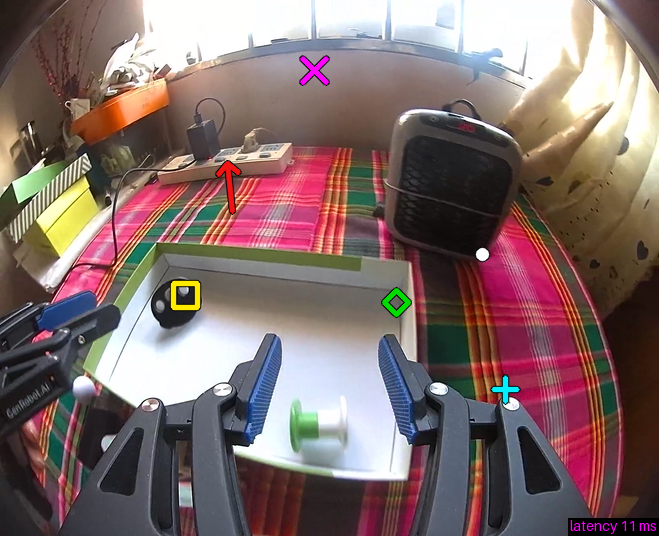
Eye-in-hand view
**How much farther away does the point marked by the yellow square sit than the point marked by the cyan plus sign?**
0.043 m

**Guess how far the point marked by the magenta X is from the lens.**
0.365 m

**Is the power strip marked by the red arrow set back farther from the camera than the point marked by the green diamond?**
yep

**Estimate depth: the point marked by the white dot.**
0.206 m

